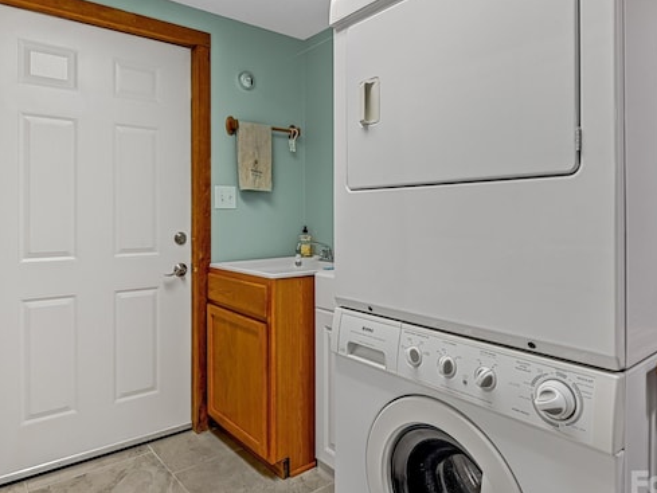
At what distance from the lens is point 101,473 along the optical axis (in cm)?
217

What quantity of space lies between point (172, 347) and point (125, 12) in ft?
5.48

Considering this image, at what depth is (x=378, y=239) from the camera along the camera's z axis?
1.21 m

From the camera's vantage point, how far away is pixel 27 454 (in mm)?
2136

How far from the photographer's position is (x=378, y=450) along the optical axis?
123 cm

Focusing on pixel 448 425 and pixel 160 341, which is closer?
pixel 448 425

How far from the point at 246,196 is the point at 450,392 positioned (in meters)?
1.91

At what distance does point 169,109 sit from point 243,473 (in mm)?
1799

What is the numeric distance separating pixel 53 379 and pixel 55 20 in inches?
63.3

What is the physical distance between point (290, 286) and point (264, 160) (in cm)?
93

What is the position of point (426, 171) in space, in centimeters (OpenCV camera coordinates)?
(23, -18, 108)

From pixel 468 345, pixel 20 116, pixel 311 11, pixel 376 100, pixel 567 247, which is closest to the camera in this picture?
pixel 567 247

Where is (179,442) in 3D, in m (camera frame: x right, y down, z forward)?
(-0.75, 0.99, 2.45)

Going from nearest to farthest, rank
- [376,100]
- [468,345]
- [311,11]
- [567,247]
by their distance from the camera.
[567,247]
[468,345]
[376,100]
[311,11]

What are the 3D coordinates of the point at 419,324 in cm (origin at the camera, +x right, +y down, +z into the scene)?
(22, 18, 113)

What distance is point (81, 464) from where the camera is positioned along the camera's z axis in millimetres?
2259

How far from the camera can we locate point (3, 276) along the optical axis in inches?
80.5

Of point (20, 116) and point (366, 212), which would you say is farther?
point (20, 116)

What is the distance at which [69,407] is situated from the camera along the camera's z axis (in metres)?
2.23

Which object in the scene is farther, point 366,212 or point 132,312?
point 132,312

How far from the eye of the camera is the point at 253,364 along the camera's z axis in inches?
84.2

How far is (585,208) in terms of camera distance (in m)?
0.81

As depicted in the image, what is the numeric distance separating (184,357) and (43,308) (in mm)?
724
